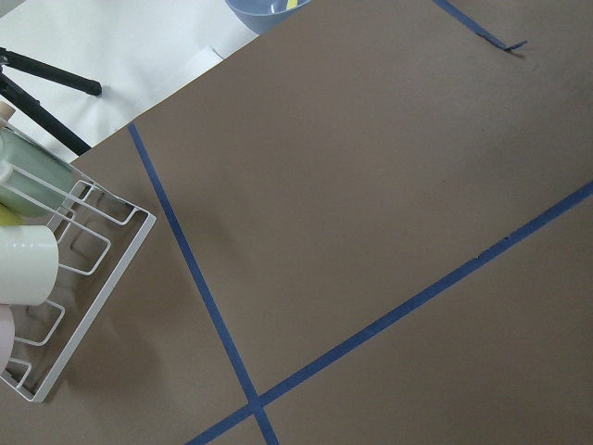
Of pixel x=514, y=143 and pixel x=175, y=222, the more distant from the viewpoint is pixel x=175, y=222.
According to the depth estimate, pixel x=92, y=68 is thirty-two inches from the camera.
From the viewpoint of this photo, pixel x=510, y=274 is fourteen inches away.
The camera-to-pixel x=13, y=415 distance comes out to eighteen inches.
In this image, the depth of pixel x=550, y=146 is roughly sixteen inches.
